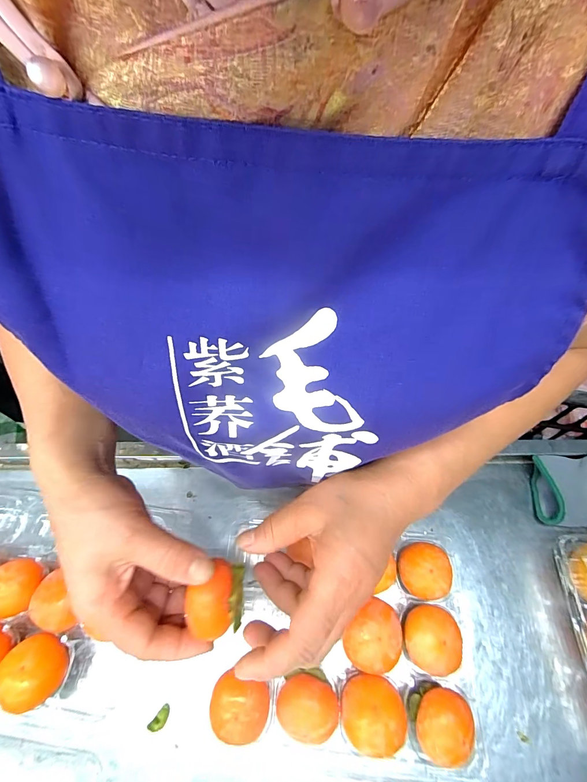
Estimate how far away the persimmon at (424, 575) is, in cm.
32.2
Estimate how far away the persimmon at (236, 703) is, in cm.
27.5
